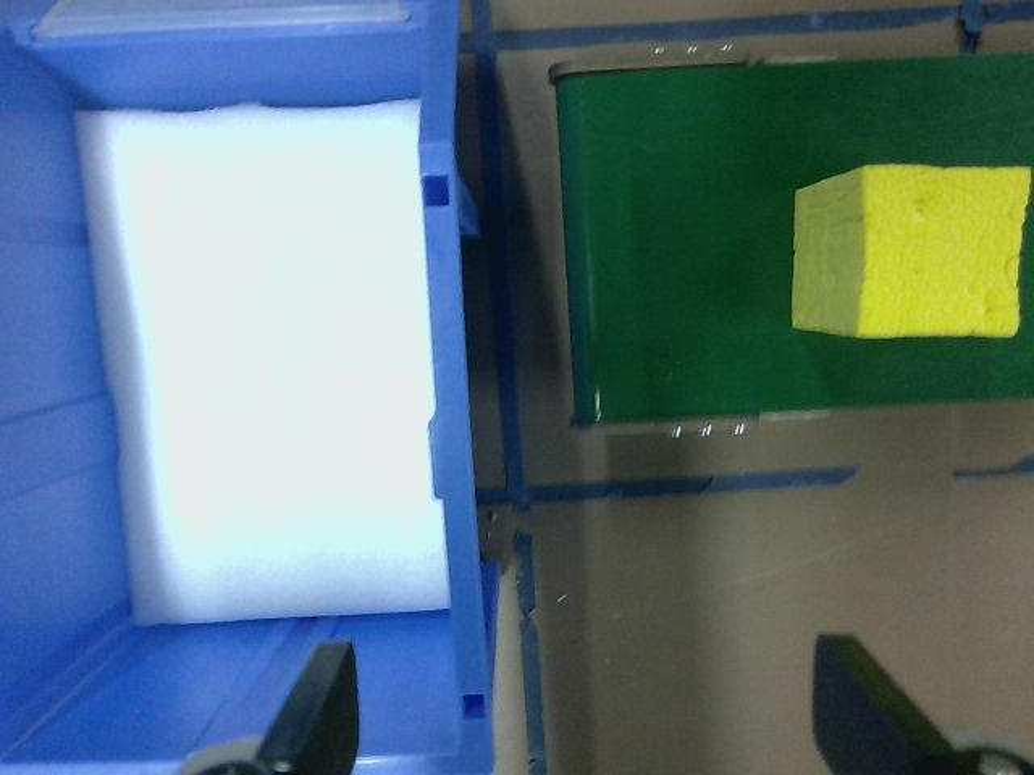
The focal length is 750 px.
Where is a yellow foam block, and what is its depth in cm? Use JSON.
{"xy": [907, 249], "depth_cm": 26.0}
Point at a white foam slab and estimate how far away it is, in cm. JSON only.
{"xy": [256, 233], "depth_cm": 35.5}
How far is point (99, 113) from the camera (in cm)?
34.9
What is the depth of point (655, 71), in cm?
30.6
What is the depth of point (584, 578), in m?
0.413
